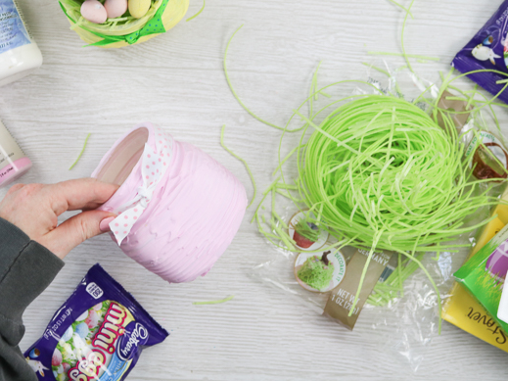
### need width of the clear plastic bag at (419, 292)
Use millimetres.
~179 millimetres

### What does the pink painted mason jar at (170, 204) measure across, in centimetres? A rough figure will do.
~10 centimetres

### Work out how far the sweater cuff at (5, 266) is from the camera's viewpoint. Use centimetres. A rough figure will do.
~35 centimetres

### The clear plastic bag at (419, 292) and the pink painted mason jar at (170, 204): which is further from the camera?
The clear plastic bag

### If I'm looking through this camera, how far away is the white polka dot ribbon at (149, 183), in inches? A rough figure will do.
~15 inches

